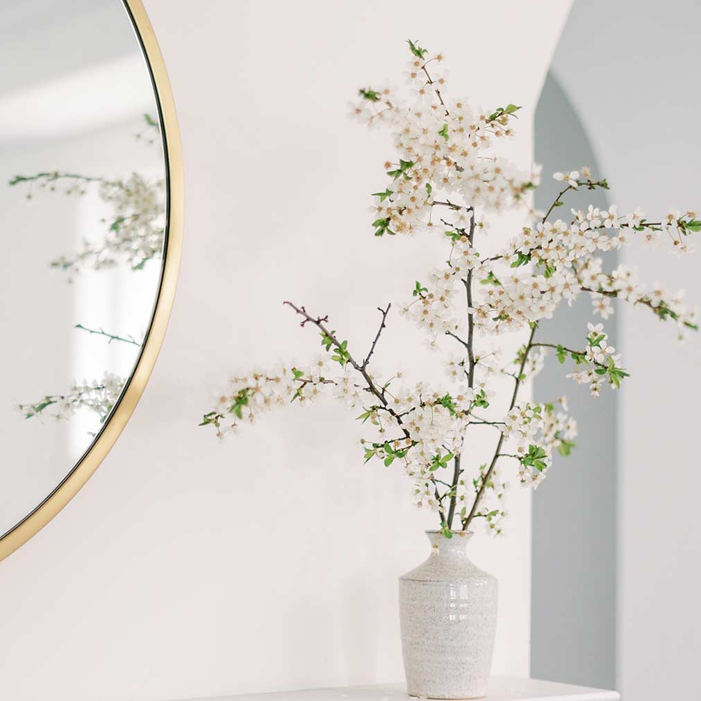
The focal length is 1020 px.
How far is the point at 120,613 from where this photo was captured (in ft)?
3.66

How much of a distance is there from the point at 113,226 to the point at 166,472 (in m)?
0.28

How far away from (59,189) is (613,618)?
1578 mm

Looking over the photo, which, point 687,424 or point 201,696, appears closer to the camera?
point 201,696

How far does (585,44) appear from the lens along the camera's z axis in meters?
2.12

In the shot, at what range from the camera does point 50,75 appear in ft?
3.55

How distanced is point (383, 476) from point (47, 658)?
0.45 m

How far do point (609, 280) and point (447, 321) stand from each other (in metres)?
0.18

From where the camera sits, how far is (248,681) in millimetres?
1175

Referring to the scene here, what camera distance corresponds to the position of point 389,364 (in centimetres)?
131

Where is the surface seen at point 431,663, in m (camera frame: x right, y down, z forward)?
(0.09, 0.34, 1.10)

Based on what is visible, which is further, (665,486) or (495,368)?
(665,486)

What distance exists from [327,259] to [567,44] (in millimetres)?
1082

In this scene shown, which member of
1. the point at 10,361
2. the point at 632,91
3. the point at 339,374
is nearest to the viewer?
the point at 10,361

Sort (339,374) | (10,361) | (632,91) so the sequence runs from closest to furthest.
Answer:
(10,361)
(339,374)
(632,91)

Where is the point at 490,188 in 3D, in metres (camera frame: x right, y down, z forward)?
(0.14, -0.17, 1.05)

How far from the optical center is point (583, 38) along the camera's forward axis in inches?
83.1

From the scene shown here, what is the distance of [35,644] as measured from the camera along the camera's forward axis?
1.07m

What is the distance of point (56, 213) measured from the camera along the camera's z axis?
42.6 inches

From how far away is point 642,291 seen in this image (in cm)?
110

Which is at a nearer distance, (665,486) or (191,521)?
(191,521)

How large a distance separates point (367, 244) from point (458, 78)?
277 mm

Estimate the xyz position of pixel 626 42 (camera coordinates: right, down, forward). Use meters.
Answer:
(0.57, -0.64, 2.13)
